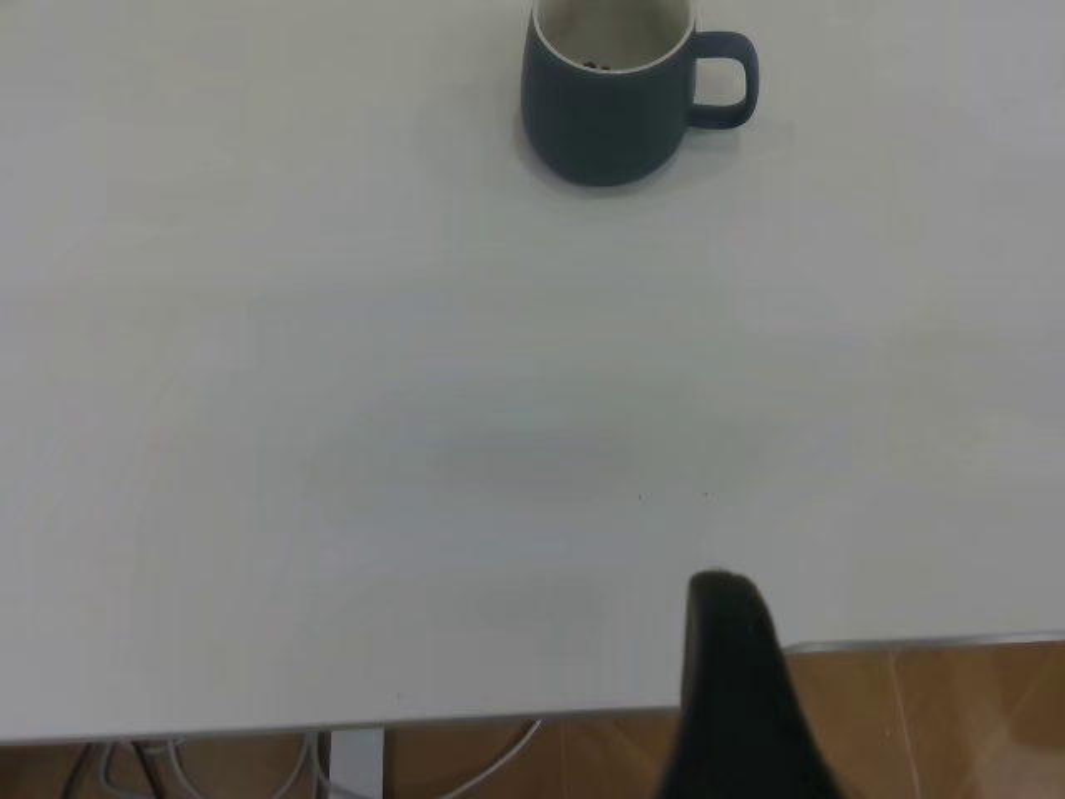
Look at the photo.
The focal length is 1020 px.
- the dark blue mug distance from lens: 49.7cm
